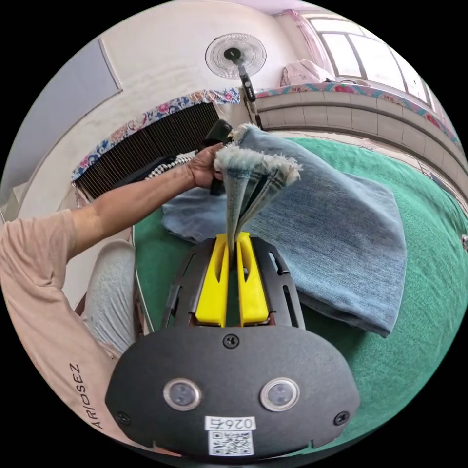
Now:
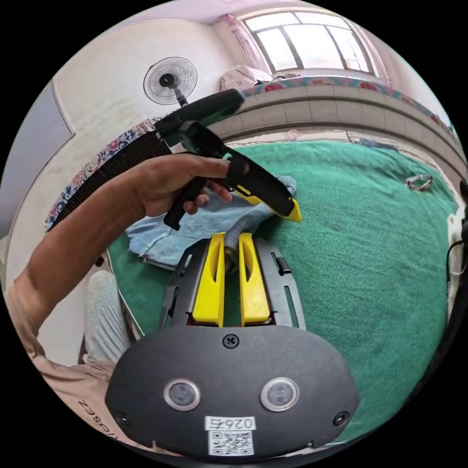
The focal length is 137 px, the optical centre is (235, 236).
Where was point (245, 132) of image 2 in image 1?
[307, 127]
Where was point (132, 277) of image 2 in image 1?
[158, 259]
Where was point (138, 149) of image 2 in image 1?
[188, 117]
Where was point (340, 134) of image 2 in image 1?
[413, 161]
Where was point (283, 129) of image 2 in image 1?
[348, 134]
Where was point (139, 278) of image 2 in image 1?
[167, 263]
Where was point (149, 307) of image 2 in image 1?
hidden
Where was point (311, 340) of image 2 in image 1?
on the gripper
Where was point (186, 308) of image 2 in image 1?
on the gripper
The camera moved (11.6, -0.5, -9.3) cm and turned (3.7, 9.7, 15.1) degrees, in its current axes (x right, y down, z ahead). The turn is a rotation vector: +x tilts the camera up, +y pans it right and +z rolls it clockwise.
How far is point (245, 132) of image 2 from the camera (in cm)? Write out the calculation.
Match in image 1: (307, 127)
Lens distortion: too large to triangulate
Estimated depth: about 125.2 cm
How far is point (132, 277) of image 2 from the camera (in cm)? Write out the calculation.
Match in image 1: (158, 259)
Lens distortion: too large to triangulate
Estimated depth: about 34.4 cm
